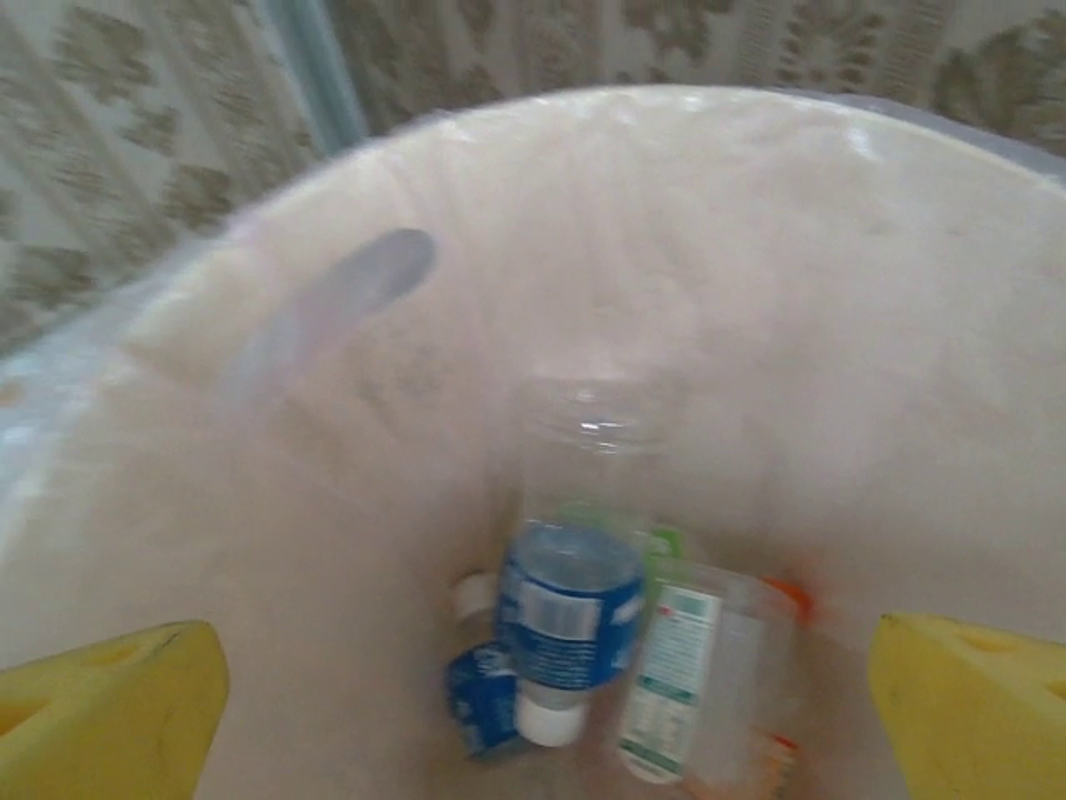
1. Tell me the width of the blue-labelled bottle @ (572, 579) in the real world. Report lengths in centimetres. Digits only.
5.7
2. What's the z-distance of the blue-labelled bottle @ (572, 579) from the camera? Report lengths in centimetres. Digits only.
26.1
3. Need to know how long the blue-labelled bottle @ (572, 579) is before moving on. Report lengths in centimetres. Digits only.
16.7
